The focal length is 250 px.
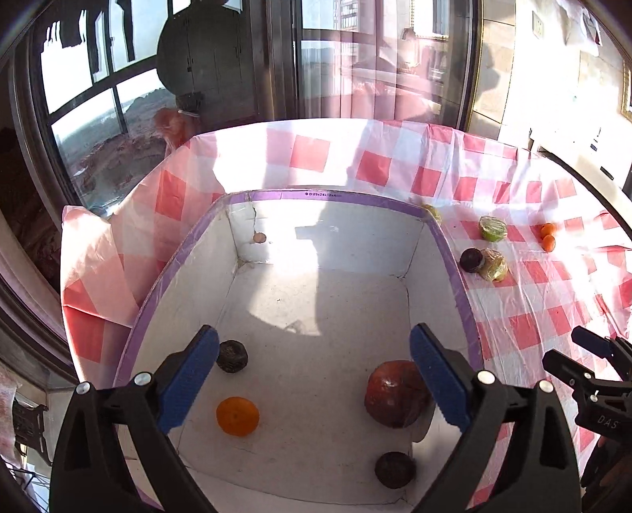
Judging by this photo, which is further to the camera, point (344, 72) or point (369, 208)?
point (344, 72)

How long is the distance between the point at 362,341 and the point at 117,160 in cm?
203.8

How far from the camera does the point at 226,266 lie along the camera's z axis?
1.003 ft

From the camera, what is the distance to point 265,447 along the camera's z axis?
18.5 centimetres

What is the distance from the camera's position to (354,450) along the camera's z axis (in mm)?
183

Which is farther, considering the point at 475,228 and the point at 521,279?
the point at 475,228

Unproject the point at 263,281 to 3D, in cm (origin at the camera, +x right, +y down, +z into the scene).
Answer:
(-7.2, 3.3, 32.8)

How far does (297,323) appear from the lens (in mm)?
286

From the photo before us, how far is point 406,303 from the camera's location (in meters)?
0.299

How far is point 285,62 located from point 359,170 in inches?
8.89

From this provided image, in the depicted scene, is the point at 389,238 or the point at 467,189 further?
the point at 467,189

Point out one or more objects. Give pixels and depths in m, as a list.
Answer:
- orange (237,417): 0.184 m
- box (453,271): 0.193 m

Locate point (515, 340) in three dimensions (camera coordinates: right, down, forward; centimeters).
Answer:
(28.4, 11.7, 24.8)

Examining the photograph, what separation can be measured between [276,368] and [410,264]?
209 millimetres

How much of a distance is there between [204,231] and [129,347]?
0.474 ft

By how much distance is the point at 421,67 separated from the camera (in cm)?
49.0

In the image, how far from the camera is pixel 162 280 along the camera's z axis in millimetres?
188

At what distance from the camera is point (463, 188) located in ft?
1.410
